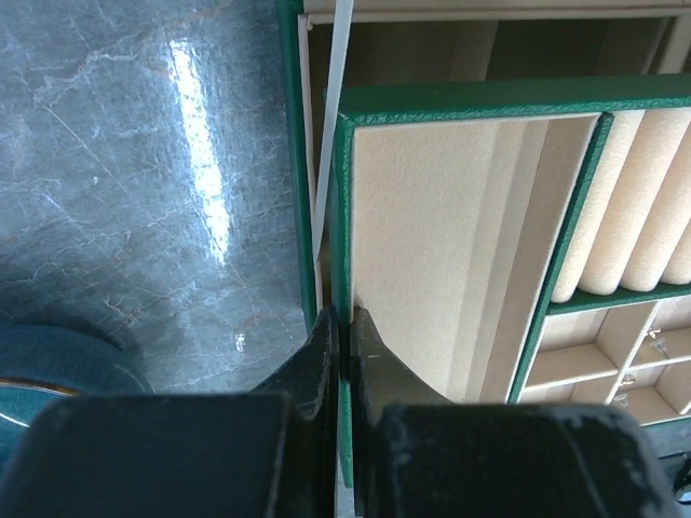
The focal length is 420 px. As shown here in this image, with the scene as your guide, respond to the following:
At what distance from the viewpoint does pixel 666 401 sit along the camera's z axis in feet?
0.725

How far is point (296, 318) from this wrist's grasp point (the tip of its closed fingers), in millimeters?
129

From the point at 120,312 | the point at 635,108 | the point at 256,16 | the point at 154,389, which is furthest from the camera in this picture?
the point at 154,389

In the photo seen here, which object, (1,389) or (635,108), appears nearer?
(635,108)

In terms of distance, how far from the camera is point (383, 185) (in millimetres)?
125

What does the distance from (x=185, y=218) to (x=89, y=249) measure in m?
0.053

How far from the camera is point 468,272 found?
0.148 metres

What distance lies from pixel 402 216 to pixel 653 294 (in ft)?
0.332

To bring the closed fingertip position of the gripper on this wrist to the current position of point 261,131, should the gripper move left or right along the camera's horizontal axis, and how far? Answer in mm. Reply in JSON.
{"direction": "left", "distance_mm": 42}

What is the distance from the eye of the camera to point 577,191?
0.396 ft

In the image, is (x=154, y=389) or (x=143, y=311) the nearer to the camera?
(x=143, y=311)

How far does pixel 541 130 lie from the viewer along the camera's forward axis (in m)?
0.123

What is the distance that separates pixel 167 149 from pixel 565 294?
182 mm

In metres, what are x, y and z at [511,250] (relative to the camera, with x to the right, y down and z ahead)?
(0.055, -0.003, 0.146)

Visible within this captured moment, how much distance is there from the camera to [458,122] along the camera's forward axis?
0.105 m

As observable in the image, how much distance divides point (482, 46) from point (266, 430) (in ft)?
0.673

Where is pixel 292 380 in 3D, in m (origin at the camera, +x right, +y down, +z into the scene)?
(-0.012, 0.023, 0.082)

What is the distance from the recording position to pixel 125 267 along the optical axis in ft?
0.749

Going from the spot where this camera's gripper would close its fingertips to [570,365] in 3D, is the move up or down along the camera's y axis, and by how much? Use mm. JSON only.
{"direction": "down", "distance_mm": 28}

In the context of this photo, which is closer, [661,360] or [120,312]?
[661,360]

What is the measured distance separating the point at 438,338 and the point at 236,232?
0.125 metres

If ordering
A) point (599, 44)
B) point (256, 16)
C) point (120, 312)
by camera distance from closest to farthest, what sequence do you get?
1. point (256, 16)
2. point (599, 44)
3. point (120, 312)

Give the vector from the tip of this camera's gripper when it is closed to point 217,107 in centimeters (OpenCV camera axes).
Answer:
(-6.0, -8.9, 4.4)

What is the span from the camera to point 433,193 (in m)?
0.129

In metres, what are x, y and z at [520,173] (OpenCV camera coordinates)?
(0.052, -0.027, 0.130)

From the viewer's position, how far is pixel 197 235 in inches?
8.92

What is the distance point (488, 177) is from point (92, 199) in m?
0.185
